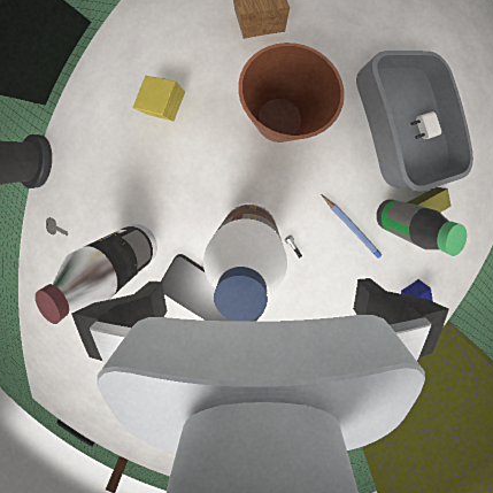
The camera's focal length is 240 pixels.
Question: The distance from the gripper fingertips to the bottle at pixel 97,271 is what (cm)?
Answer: 15.1 cm

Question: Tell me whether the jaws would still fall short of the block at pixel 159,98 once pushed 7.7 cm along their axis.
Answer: yes

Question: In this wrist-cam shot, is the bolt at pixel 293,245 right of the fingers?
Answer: yes

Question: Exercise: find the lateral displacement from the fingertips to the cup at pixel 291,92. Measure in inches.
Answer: 1.4 in to the right

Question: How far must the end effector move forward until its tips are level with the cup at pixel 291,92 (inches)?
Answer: 6.1 in

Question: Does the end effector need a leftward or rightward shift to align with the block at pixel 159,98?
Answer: left

